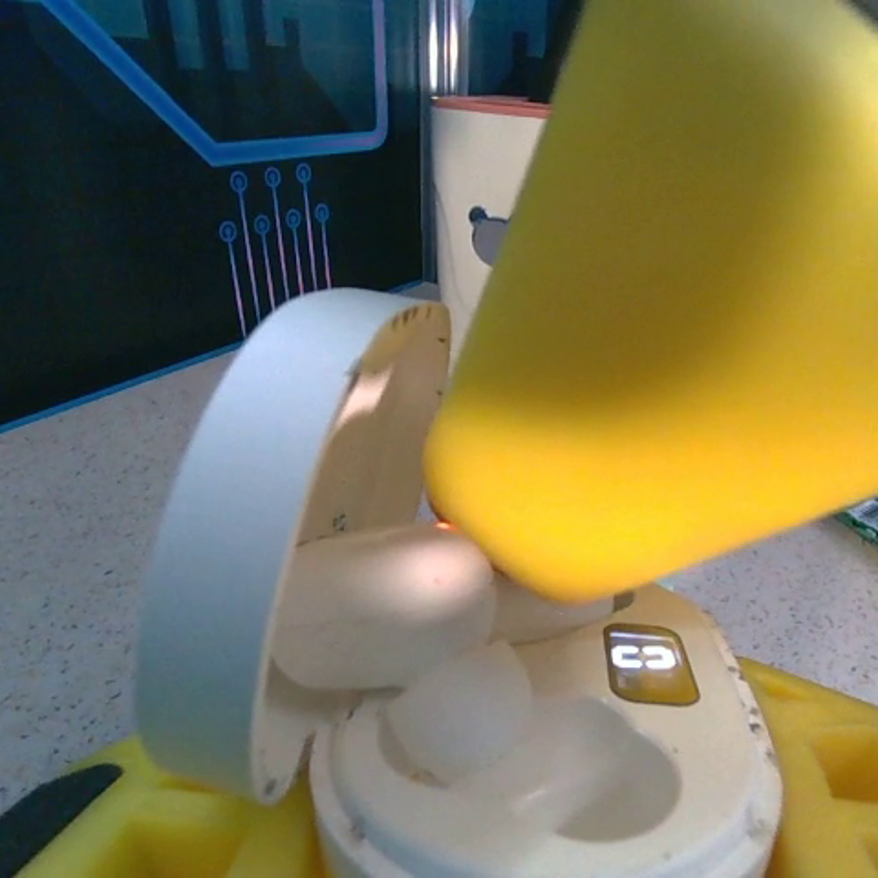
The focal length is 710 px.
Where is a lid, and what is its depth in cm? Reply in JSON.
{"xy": [308, 439], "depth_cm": 4.6}
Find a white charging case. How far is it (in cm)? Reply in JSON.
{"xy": [608, 750], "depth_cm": 5.9}
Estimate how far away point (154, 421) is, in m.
0.478
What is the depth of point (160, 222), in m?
0.551
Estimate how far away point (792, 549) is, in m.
0.390
